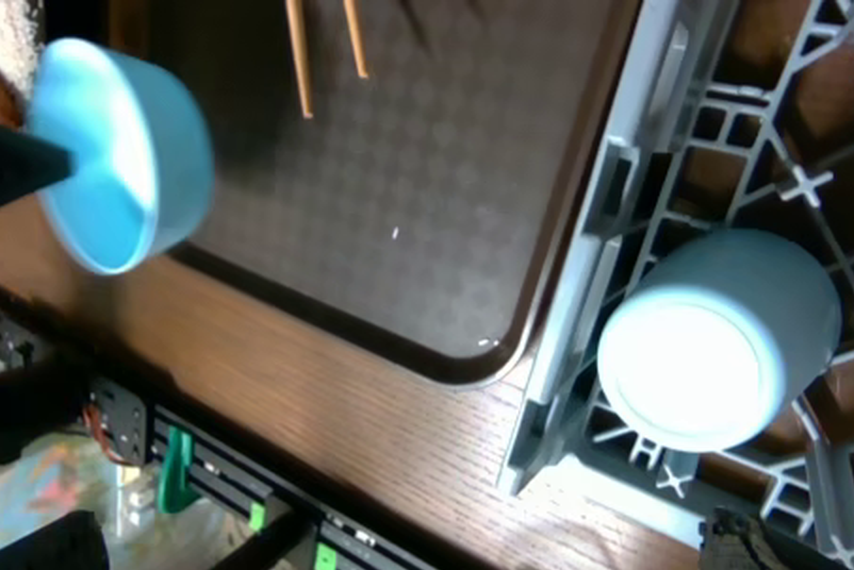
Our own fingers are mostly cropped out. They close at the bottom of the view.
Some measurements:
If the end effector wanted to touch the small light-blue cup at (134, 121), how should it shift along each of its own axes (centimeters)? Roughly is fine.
Left 12 cm / up 4 cm / forward 23 cm.
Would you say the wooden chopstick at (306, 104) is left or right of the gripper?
Left.
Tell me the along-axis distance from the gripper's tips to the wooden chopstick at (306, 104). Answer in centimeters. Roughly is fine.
22 cm.
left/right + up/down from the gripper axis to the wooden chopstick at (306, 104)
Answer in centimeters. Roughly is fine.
Left 4 cm / up 5 cm.
